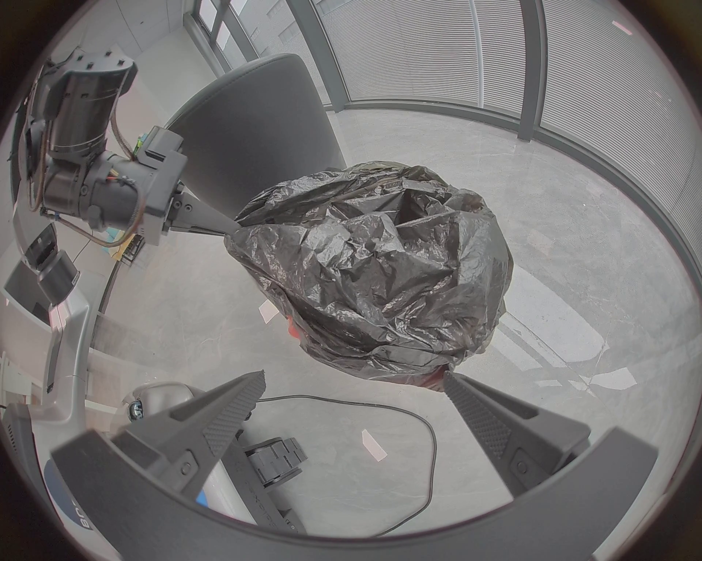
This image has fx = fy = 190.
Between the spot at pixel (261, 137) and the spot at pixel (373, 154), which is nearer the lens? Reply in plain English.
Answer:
The spot at pixel (261, 137) is in front.
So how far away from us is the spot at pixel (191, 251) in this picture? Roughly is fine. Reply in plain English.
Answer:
The spot at pixel (191, 251) sits about 0.90 m away.
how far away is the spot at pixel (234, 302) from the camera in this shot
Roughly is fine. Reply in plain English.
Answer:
I'd estimate 0.56 m.
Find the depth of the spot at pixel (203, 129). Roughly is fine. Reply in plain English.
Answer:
Around 0.17 m.
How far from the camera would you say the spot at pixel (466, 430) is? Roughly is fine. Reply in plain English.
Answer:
It's roughly 0.24 m from the lens.
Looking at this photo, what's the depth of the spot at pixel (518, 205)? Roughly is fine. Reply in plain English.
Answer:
Roughly 0.40 m from the viewpoint.
